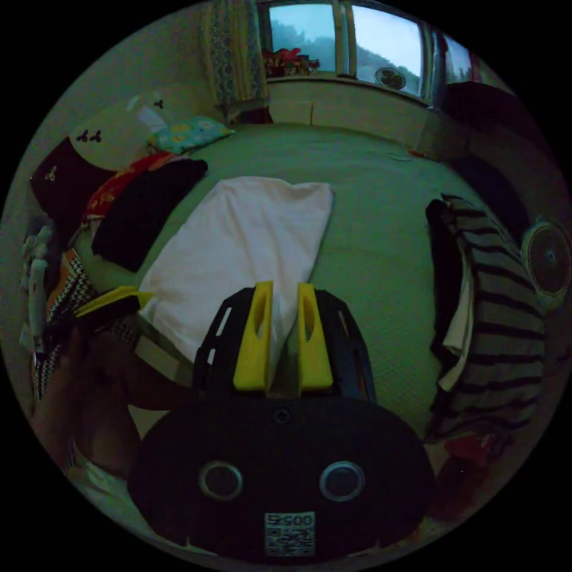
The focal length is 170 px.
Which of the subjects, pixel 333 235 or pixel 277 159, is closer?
pixel 333 235

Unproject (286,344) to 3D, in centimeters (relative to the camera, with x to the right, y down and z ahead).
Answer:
(0.1, 8.5, 26.1)

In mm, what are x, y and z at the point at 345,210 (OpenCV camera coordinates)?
(154, -213, 392)

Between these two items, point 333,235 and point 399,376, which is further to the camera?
point 333,235

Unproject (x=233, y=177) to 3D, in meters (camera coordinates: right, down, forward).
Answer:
(-0.198, -0.430, 0.525)

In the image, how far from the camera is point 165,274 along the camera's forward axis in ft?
1.080

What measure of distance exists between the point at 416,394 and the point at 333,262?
292 millimetres

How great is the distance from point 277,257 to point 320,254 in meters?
0.090

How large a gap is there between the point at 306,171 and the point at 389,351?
0.592 meters

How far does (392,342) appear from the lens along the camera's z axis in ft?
0.797

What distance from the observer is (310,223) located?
35.9 cm

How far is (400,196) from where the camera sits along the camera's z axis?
0.418 m

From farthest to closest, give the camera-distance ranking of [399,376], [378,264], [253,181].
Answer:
1. [253,181]
2. [378,264]
3. [399,376]

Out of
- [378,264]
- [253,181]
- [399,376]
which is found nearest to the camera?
[399,376]

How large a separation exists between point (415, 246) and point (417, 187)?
0.373 meters

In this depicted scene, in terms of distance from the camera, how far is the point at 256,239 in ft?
1.139

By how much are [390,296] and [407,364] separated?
12.7 cm

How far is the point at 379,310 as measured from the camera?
10.63 inches

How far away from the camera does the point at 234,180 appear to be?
45.9 cm

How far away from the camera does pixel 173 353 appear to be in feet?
0.986

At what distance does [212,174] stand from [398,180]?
757 mm

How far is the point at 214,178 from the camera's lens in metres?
0.544

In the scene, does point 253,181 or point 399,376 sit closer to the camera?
point 399,376
